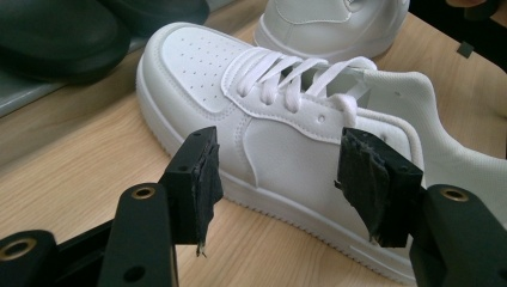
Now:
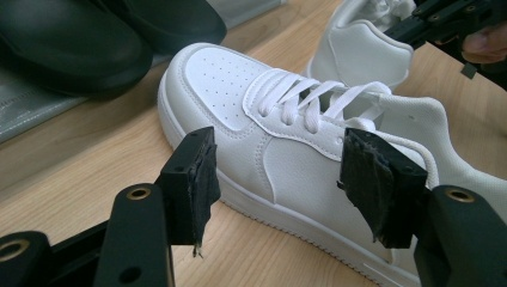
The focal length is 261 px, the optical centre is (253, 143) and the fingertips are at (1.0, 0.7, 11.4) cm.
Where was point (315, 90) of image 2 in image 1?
[296, 68]
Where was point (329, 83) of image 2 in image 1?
[311, 60]
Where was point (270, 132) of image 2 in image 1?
[250, 112]
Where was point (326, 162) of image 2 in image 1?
[307, 142]
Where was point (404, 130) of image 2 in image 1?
[389, 106]
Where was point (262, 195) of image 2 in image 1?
[243, 178]
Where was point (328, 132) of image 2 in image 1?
[309, 110]
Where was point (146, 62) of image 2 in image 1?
[124, 45]
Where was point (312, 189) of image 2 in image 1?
[295, 171]
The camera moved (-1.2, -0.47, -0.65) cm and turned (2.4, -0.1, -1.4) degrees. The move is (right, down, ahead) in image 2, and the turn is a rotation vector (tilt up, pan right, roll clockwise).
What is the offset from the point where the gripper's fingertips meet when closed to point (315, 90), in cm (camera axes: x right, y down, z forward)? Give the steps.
Match in image 1: (296, 68)
Lens distortion: small
With the camera's turn undone = (296, 68) rotated by (-2.4, 0.1, 1.4) degrees = (298, 81)
Disparity in x = 298 - 315 = -17 px
Pixels from centre = 298 - 253 = 45 px
Depth = (focal length × move right - pixels from centre × move ahead) / disparity = (261 × (-1.2) - 45 × (-0.65)) / (-17) = (-313.2 - (-29.25)) / (-17) = -283.95 / (-17) = 16.7 cm
Right of the camera = (x - centre x) × depth / focal length = (315 - 253) × 16.7 / 261 = 4.0 cm
Down from the camera = (y - centre y) × depth / focal length = (90 - 143) × 16.7 / 261 = -3.4 cm
From the fingertips = (right, down, depth) - fingertips = (4.0, -3.4, 16.7) - (1.0, 0.7, 11.4) = (3.0, -4.1, 5.3) cm
Between the fingers? no
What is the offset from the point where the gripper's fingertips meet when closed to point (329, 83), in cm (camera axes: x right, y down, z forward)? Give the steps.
Match in image 1: (311, 60)
Lens distortion: small
With the camera's turn undone = (311, 60) rotated by (-2.4, 0.1, 1.4) degrees = (313, 73)
Disparity in x = 313 - 329 = -16 px
Pixels from centre = 313 - 253 = 60 px
Depth = (focal length × move right - pixels from centre × move ahead) / disparity = (261 × (-1.2) - 60 × (-0.65)) / (-16) = (-313.2 - (-39)) / (-16) = -274.2 / (-16) = 17.1 cm
Right of the camera = (x - centre x) × depth / focal length = (329 - 253) × 17.1 / 261 = 5.0 cm
Down from the camera = (y - centre y) × depth / focal length = (83 - 143) × 17.1 / 261 = -3.9 cm
From the fingertips = (right, down, depth) - fingertips = (5.0, -3.9, 17.1) - (1.0, 0.7, 11.4) = (4.0, -4.6, 5.7) cm
Between the fingers? no
